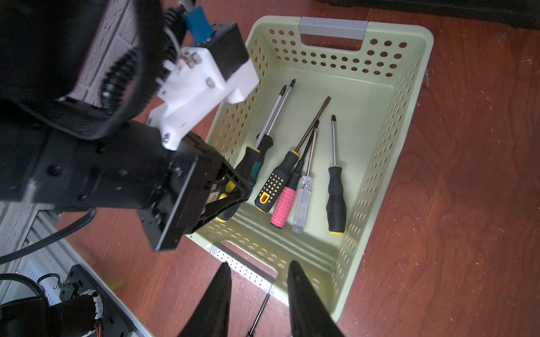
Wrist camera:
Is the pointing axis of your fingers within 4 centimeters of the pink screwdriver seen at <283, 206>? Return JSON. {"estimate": false}
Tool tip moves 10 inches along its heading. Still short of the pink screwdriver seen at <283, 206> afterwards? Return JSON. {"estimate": false}
